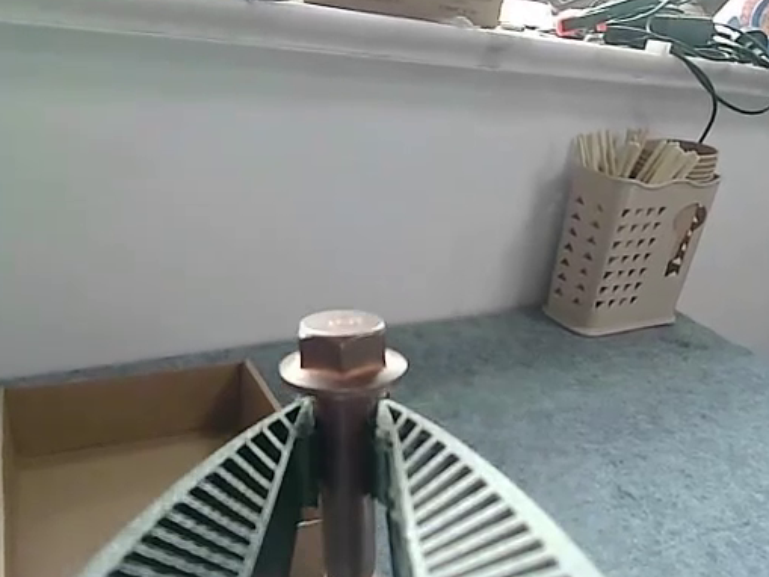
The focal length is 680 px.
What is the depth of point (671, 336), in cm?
71.3
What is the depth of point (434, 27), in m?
0.516
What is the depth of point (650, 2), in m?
0.683
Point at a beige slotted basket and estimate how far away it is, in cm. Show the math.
Location: (629, 231)
Edge pixels: (614, 331), (644, 183)
Span in the image = sqrt((644 - 614)^2 + (331 - 183)^2) = 151 px
Real span: about 15.2 cm
Distance from the camera = focal length * real span / span in the image = 680 * 15.2 / 151 = 68.5 cm
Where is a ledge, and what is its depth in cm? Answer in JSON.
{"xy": [174, 21], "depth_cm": 42.4}
